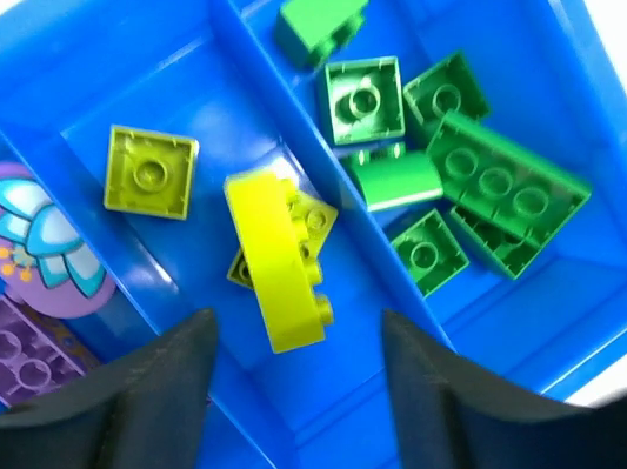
which direction does the purple brick located at (1, 348) need to be dragged to reach the blue tray located at (177, 55), right or left?
right
Take the blue tray located at (177, 55) as the reference point: in the frame, is the purple brick located at (1, 348) up or down from it?
down
